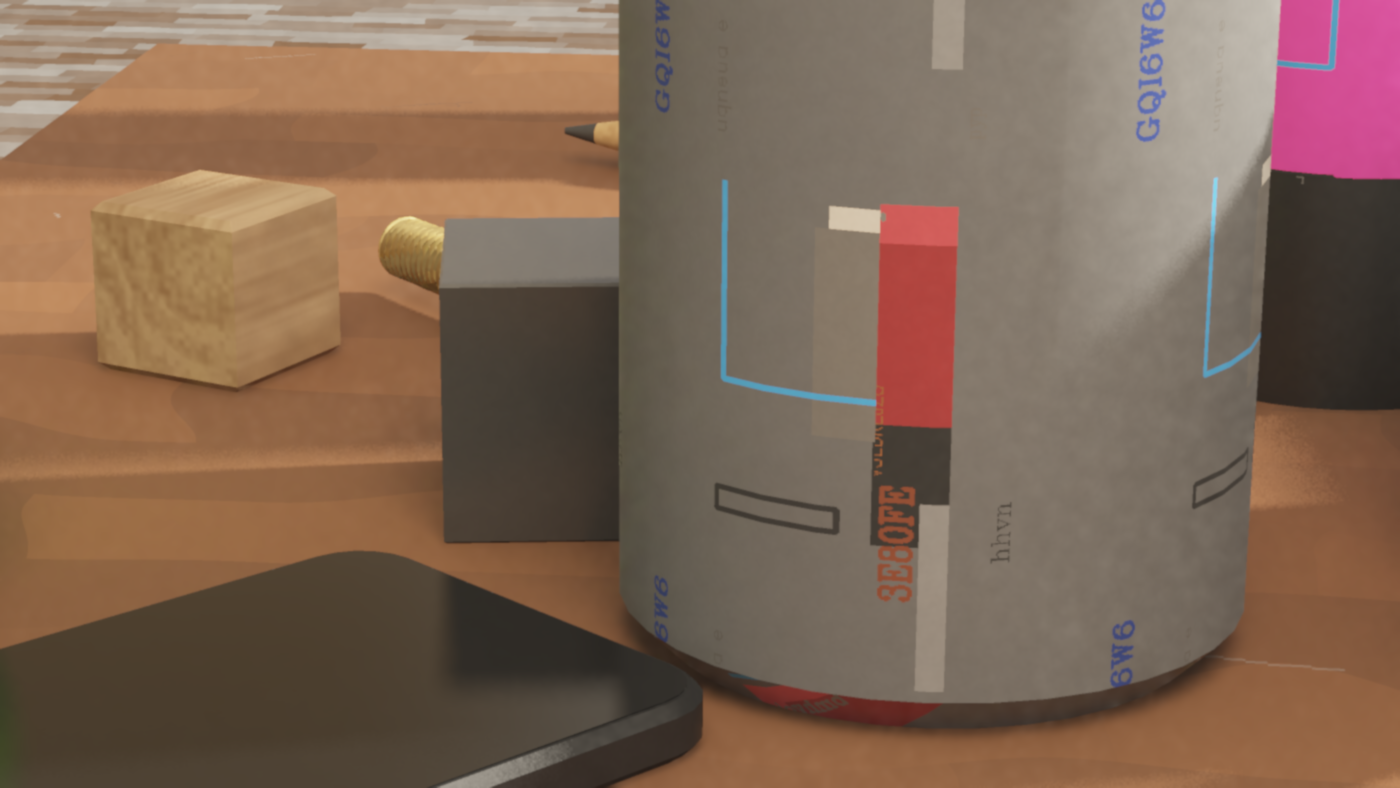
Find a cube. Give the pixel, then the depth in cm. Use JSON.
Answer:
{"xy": [216, 279], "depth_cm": 53.7}

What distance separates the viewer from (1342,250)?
529 mm

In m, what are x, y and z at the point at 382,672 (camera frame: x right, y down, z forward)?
(-0.040, 0.035, 0.403)

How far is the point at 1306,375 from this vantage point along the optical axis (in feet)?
1.762

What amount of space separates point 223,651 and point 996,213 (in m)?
0.114

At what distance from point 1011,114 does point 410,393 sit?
7.47 inches

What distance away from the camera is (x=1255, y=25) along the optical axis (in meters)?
0.395

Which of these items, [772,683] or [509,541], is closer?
[772,683]

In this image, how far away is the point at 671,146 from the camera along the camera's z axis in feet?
1.307

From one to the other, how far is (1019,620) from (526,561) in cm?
9.4

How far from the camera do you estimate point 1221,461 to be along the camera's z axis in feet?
1.343

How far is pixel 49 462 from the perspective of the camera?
507 millimetres

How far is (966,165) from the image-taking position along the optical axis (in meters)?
0.380

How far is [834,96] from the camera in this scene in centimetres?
38.0

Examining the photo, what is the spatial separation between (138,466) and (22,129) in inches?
135.89

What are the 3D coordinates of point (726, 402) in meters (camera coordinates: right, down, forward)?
(0.003, 0.001, 0.400)

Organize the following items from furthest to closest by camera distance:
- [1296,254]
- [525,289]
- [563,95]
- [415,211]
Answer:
[563,95] > [415,211] > [1296,254] > [525,289]

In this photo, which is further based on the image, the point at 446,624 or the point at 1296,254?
the point at 1296,254
